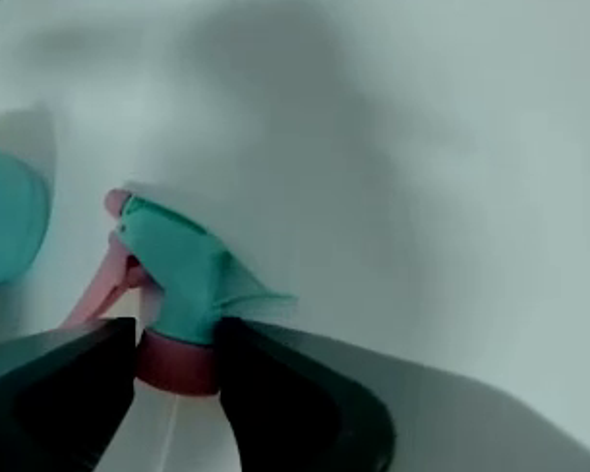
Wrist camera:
Query: Find the distance between point (430, 275) and the camera. Use inches. Roughly is fine.
Result: 4 inches.
Query: depth from camera for point (130, 16)
Use inches. Roughly is fine.
Result: 6 inches.
Query: Do you think point (327, 370) or point (26, 314) is closer to the camera?
Result: Point (327, 370).
Query: How far back from the lens is point (372, 277)? Use inches. Roughly is fine.
Result: 4 inches.
Query: Which one is deeper in the image, point (2, 8) or point (207, 333)?
Result: Point (2, 8).
Query: How far is point (26, 314) to point (327, 370)? Use inches. Roughly is fine.
Result: 7 inches.
